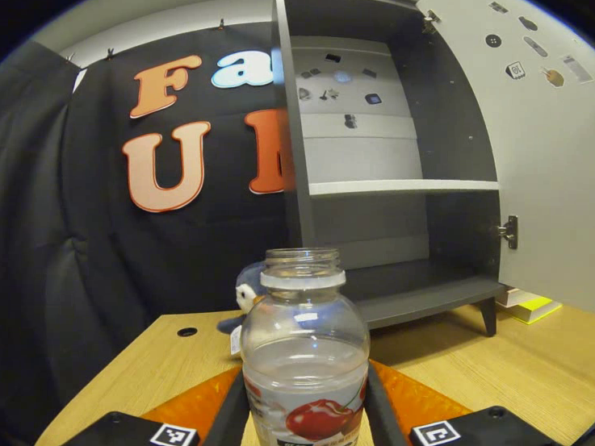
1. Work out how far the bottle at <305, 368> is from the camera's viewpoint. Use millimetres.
88 mm from the camera.
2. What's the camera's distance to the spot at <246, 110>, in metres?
0.780 m or so.
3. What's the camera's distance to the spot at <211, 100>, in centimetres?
Somewhere near 77.2 cm.
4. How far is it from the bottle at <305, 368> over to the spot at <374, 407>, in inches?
Best guess: 1.7 in.
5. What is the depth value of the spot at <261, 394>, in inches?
About 3.5 in from the camera.
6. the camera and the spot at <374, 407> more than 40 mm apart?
yes
